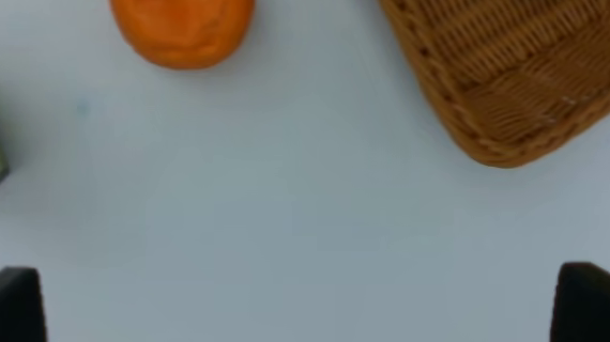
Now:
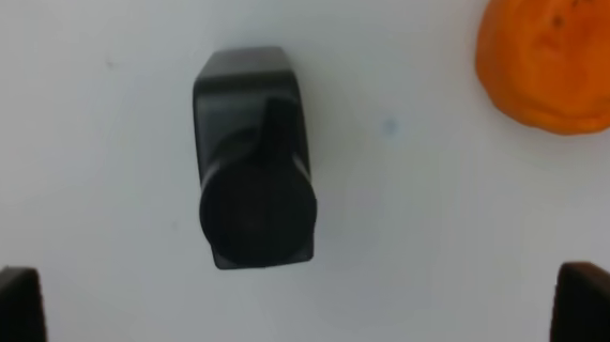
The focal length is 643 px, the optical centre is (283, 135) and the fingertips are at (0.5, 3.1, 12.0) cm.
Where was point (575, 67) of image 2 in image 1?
[173, 7]
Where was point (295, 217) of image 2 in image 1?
out of view
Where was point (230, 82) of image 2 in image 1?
out of view
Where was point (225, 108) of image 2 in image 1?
out of view
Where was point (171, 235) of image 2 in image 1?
out of view
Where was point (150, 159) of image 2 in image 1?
out of view
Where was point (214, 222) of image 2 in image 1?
out of view
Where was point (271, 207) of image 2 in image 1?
out of view
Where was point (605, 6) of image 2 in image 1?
out of view
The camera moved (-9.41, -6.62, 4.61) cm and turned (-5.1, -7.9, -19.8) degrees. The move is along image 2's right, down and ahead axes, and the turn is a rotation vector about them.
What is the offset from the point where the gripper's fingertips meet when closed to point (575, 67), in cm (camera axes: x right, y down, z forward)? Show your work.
In image 1: (173, 7)
Lens distortion: small
Corrected for the turn = (173, 7) rotated by (5.1, 7.9, 19.8) degrees = (320, -66)
Shift in x = 320 − 575 = -255 px
Pixels from centre = 320 − 283 = 37 px
Depth = (focal length × move right − pixels from centre × move ahead) / shift = (643 × (-9.41) − 37 × 4.61) / (-255) = (-6050.63 − 170.57) / (-255) = -6221.2 / (-255) = 24.4 cm
Right of the camera ≈ 10.9 cm
Down from the camera ≈ -2.6 cm
From the fingertips = (right, down, depth) − fingertips = (10.9, -2.6, 24.4) − (0.5, 3.1, 12.0) = (10.4, -5.7, 12.4) cm
Between the fingers? no
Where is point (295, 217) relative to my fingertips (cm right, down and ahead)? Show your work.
In image 1: out of view, so can't triangulate
Depth by eye ≈ 17.6 cm
Right of the camera = (x − centre x) × depth / focal length = (295 − 283) × 17.6 / 643 = 0.3 cm
Down from the camera = (y − centre y) × depth / focal length = (217 − 135) × 17.6 / 643 = 2.2 cm
From the fingertips = (right, down, depth) − fingertips = (0.3, 2.2, 17.6) − (0.5, 3.1, 12.0) = (-0.2, -0.9, 5.6) cm
Between the fingers? no
